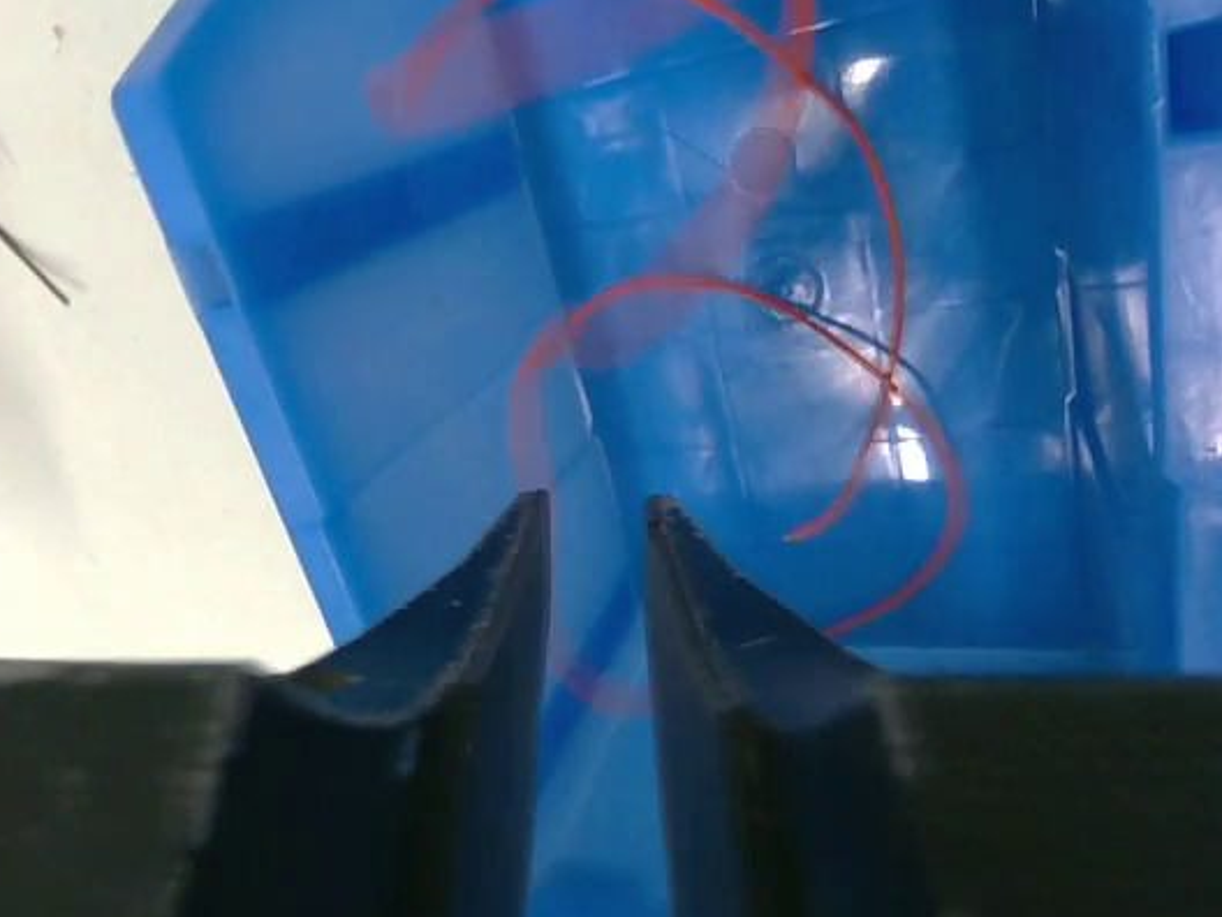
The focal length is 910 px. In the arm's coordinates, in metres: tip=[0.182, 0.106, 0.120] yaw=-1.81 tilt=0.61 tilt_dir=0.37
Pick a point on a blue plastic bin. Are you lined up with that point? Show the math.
Blue plastic bin: at (1042, 24)
Going straight down, the gripper lands at: (745, 335)
Gap right in the picture: about 0.059 m
Gap up in the picture: about 0.074 m
Picture right, in the arm's axes = (cos(yaw), sin(yaw)) = (cos(-1.81), sin(-1.81)) = (-0.237, -0.972)
Picture up, in the arm's axes = (-sin(yaw), cos(yaw)) = (0.972, -0.237)
Move = gap right * picture right + gap up * picture up = 0.059 * (-0.237, -0.972) + 0.074 * (0.972, -0.237) = (0.058, -0.075) m
New position = tip + move = (0.182, 0.106) + (0.058, -0.075) = (0.240, 0.031) m
Length of the move = sqrt(0.058^2 + (-0.075)^2) = 0.095 m
Lined up (within 0.02 m)? 0.095 >= 0.02, so no
